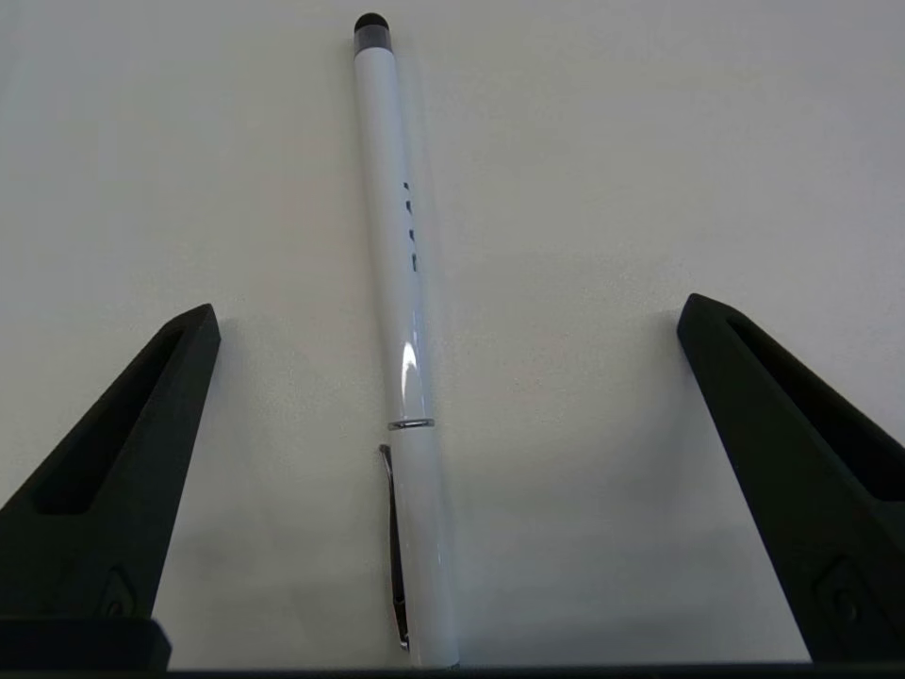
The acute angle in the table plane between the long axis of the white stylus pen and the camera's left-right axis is 84°.
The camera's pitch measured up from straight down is 11°.
